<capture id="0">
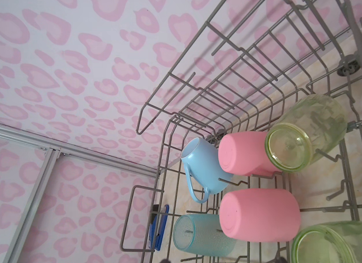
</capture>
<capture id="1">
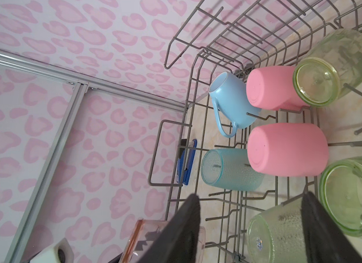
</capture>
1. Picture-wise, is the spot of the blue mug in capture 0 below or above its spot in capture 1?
Below.
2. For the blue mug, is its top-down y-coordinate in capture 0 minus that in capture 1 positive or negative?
Positive.
